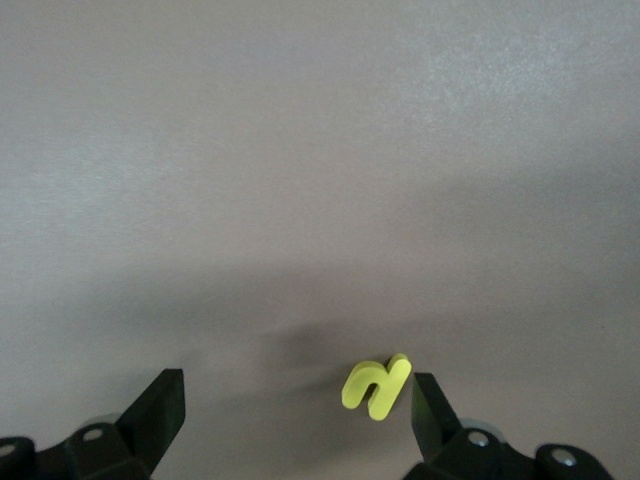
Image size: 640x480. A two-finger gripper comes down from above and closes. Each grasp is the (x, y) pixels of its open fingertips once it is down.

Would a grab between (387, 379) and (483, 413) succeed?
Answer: No

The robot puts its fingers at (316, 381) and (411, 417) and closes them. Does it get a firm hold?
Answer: Yes

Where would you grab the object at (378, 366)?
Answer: [[327, 362], [420, 393]]

